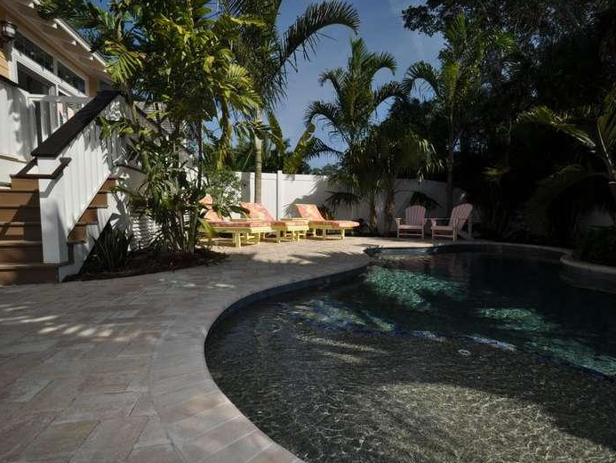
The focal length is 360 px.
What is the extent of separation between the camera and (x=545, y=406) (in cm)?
210

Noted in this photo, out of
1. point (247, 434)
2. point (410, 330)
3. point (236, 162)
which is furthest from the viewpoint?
point (236, 162)

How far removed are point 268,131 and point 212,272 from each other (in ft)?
8.52

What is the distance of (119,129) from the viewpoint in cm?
516

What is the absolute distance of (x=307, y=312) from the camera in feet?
13.1

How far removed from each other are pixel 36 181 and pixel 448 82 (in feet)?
36.1

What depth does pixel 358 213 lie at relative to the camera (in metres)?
13.2

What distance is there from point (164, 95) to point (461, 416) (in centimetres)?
535

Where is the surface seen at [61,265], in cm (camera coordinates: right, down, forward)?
(-293, 41, 441)

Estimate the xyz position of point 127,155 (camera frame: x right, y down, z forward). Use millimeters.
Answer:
(-3060, -1293, 6231)

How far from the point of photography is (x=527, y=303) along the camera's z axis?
4.51m

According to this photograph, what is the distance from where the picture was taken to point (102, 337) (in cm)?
268

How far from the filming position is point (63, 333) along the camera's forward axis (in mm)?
2782

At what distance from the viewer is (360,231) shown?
12.7m

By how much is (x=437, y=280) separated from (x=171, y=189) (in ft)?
14.8

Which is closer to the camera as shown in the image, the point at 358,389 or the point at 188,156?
the point at 358,389

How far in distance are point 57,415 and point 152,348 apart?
76 centimetres

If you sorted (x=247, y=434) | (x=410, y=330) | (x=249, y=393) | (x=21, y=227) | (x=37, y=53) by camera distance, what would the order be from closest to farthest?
(x=247, y=434)
(x=249, y=393)
(x=410, y=330)
(x=21, y=227)
(x=37, y=53)

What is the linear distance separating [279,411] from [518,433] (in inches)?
51.2

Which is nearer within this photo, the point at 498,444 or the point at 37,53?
the point at 498,444

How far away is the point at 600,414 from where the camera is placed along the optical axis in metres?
2.03

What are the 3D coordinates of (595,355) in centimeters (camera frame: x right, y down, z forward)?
(241, 104, 288)

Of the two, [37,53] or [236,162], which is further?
[236,162]
